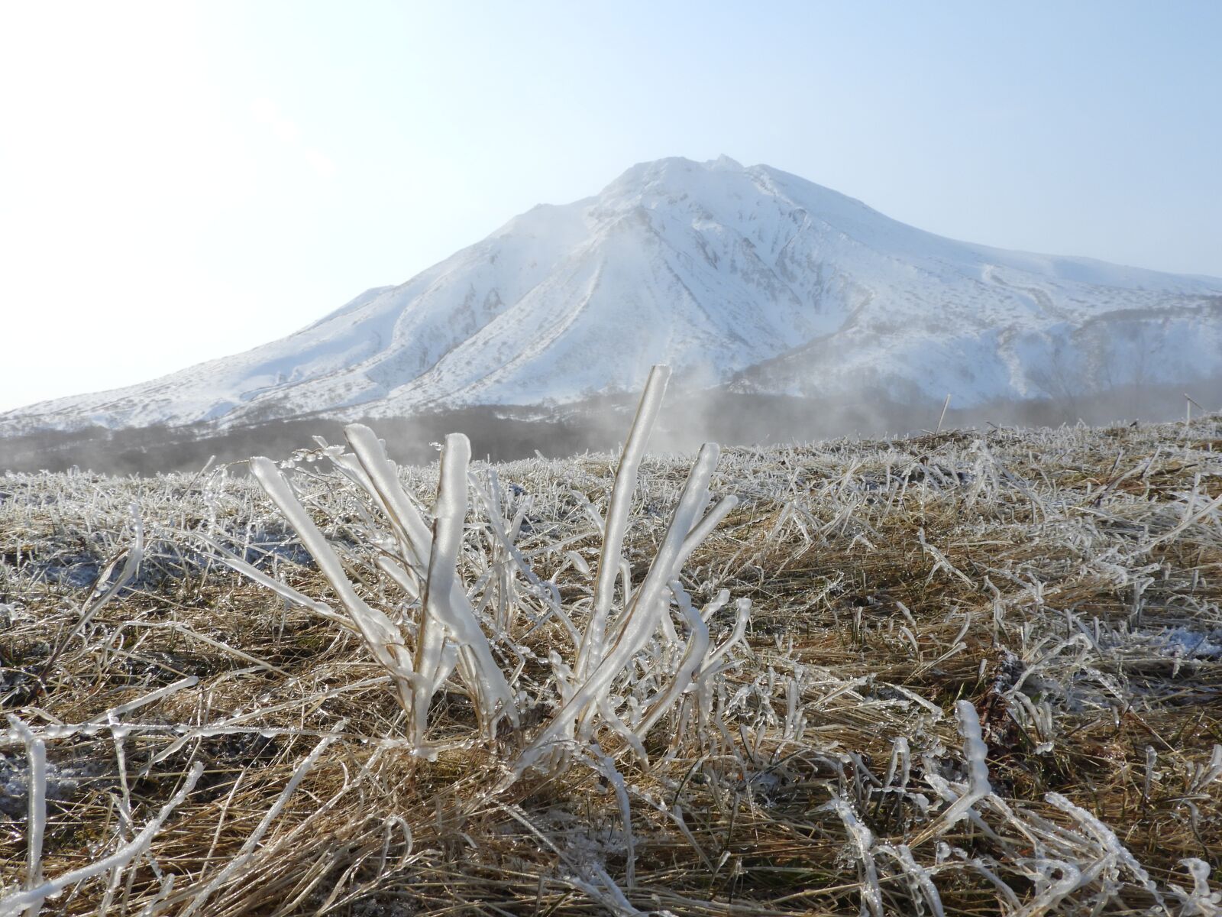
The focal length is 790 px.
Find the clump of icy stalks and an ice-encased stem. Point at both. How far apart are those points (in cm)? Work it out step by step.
Clump of icy stalks: at (454, 635), depth ≈ 47.8 cm
Ice-encased stem: at (620, 520), depth ≈ 48.2 cm
Offset across the image ≈ 12.1 cm
Depth offset = 48.2 − 47.8 = 0.4 cm
Distance = √(offset across the image² + depth offset²) = √(12.1² + 0.4²) = 12.1 cm
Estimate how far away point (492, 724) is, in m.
0.531
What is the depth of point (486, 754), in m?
0.542
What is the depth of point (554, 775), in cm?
51.7
